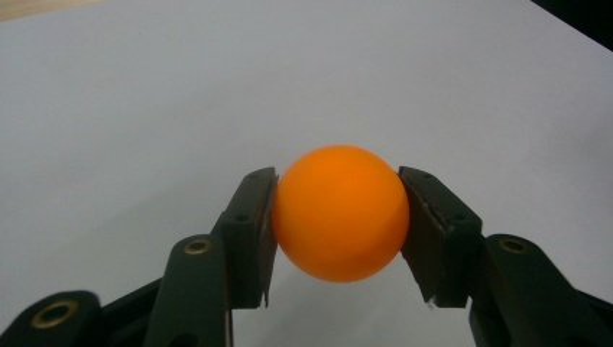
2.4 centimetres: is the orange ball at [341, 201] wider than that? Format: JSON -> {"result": true}
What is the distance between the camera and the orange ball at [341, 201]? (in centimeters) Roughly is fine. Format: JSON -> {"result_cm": 7}
